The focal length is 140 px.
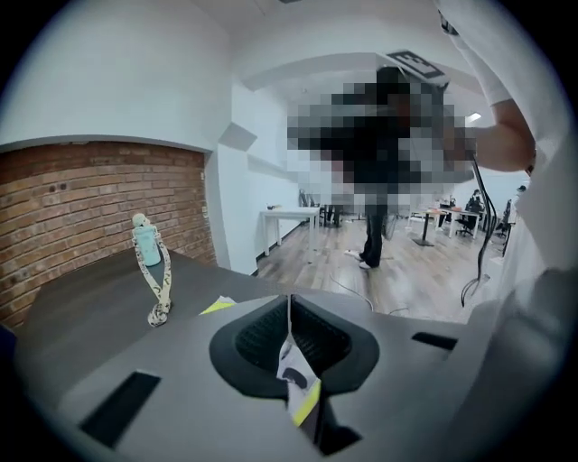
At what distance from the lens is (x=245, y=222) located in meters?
1.568

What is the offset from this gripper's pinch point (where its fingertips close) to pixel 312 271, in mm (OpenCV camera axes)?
(327, 579, 1828)

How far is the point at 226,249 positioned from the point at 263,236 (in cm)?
108.8

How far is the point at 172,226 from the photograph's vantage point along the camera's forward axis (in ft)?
3.089

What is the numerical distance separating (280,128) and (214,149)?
1.795 metres

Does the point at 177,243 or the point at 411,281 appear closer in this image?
the point at 177,243

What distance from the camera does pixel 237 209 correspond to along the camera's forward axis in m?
1.424

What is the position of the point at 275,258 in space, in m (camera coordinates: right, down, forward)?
(-0.231, 0.539, 2.374)

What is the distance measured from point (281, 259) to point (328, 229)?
229.2cm

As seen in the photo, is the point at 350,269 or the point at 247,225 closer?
the point at 247,225

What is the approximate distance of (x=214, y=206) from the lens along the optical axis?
4.091ft

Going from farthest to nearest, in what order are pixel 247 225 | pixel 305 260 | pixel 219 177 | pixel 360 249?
pixel 360 249 → pixel 305 260 → pixel 247 225 → pixel 219 177

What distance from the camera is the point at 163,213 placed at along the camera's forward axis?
865 millimetres

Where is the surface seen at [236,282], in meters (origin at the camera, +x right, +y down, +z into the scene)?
(-0.165, 0.172, 0.397)

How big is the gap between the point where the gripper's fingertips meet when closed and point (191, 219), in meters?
1.372

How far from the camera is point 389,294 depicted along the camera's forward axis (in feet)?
4.217

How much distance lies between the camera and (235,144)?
124.1 cm

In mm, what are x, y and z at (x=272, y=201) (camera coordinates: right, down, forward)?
(-326, -514, 2630)

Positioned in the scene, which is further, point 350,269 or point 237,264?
point 350,269

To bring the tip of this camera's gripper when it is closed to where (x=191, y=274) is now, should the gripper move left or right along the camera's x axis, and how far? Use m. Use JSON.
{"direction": "left", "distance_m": 0.365}

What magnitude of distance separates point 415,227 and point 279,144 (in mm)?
4906

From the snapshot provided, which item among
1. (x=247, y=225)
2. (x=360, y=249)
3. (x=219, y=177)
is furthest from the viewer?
(x=360, y=249)

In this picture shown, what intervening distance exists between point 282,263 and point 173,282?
6.247ft

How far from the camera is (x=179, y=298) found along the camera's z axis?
0.302 metres

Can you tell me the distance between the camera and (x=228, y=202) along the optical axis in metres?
1.303

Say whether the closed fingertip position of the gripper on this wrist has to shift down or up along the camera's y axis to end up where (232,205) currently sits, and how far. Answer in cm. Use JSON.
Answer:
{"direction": "up", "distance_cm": 28.9}

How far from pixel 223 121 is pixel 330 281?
211.6 cm
